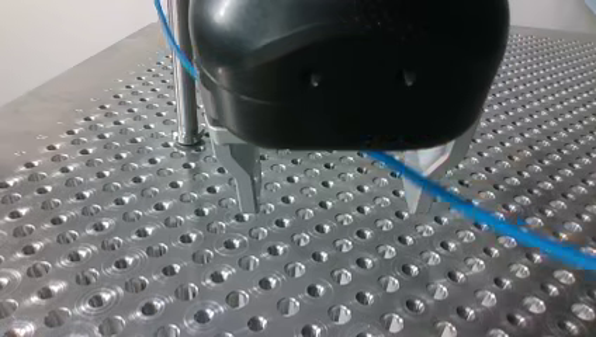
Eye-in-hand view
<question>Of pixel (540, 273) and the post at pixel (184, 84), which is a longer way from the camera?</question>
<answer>The more distant is the post at pixel (184, 84).</answer>
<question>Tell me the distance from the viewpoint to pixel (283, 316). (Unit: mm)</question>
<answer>Pixel (283, 316) sits about 162 mm away.</answer>
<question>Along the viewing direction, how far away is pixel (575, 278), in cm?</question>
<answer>About 19.3 cm from the camera.</answer>
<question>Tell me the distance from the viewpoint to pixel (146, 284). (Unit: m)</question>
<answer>0.170 m or so.</answer>
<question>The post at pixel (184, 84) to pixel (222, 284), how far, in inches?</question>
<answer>About 5.0 in apart.</answer>
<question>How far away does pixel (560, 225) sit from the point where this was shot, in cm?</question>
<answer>The depth is 22.6 cm.</answer>
